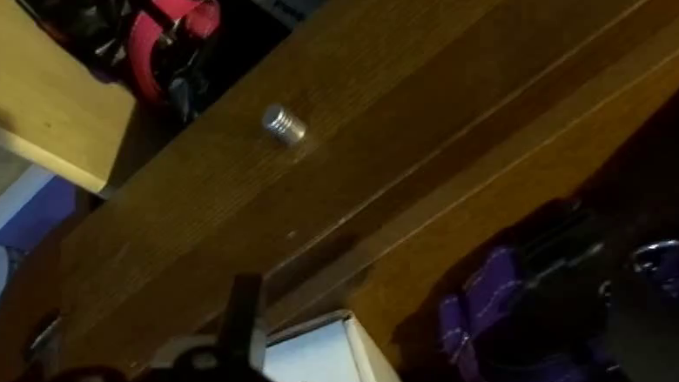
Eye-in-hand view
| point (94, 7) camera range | 0.433 metres. |
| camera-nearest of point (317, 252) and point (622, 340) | Point (622, 340). |
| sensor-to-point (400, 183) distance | 0.242 metres. |
